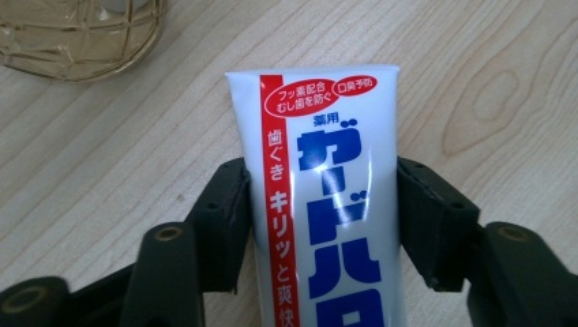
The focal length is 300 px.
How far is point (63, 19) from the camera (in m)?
0.090
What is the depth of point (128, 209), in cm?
10.8
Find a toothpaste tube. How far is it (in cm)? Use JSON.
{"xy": [315, 113], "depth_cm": 9.3}
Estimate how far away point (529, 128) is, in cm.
11.6
